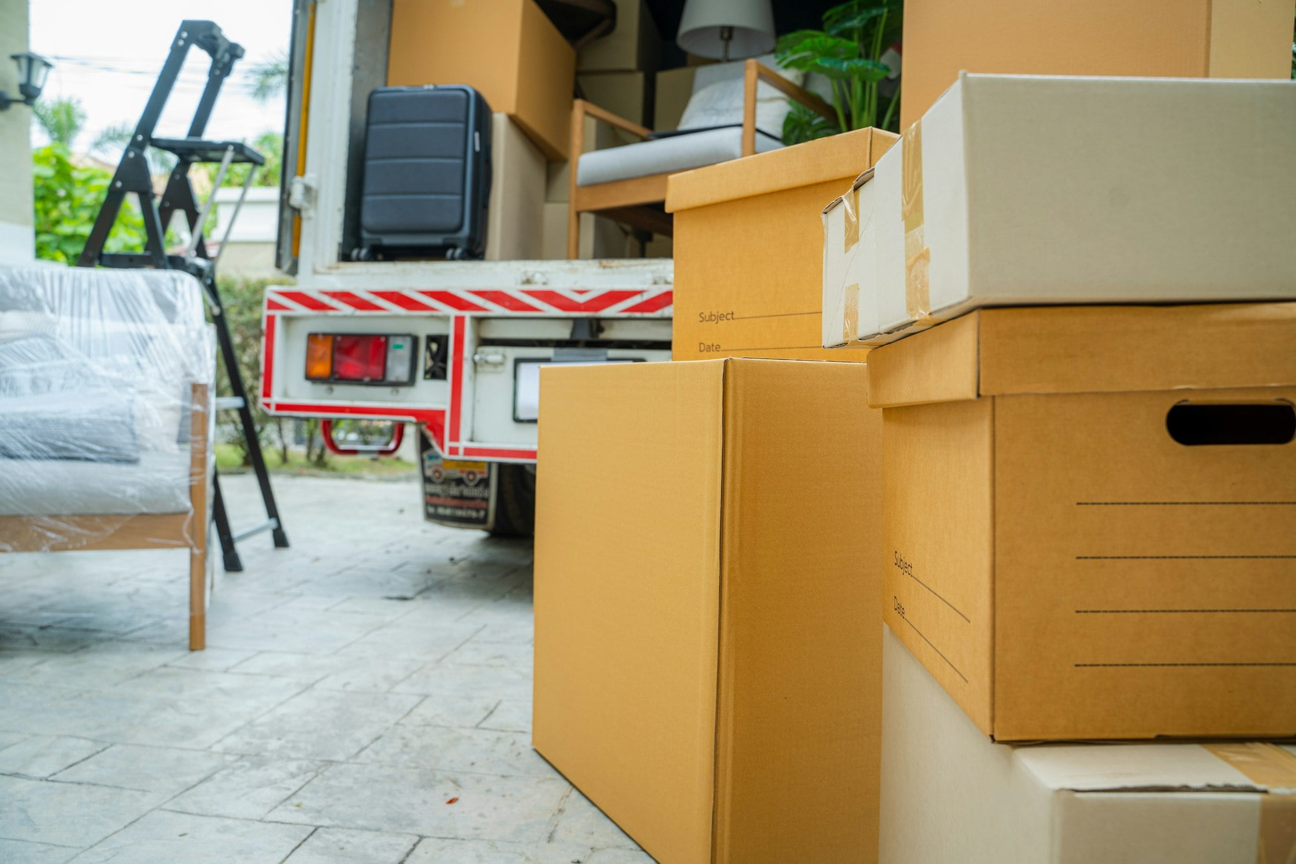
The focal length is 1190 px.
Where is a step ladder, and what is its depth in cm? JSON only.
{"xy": [197, 243], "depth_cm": 340.1}
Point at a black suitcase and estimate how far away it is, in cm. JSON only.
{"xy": [425, 172], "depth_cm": 309.7}
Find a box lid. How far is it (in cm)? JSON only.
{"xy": [777, 170], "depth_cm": 174.3}
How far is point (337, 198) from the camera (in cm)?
307.2
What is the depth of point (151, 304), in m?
2.634
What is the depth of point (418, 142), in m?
3.099
